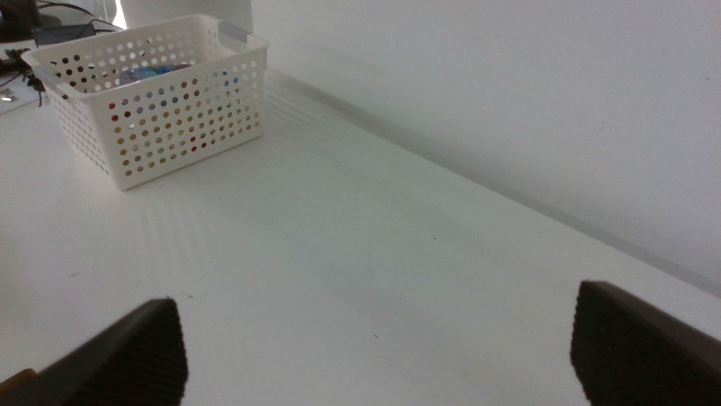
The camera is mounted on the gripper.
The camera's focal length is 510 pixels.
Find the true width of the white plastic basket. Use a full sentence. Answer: For the white plastic basket, the width is 0.275 m.
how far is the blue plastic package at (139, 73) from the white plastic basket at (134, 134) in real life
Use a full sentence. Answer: distance from the white plastic basket at (134, 134) to the blue plastic package at (139, 73) is roughly 0.197 m
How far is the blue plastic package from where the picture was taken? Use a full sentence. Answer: The camera is separated from the blue plastic package by 0.786 m.
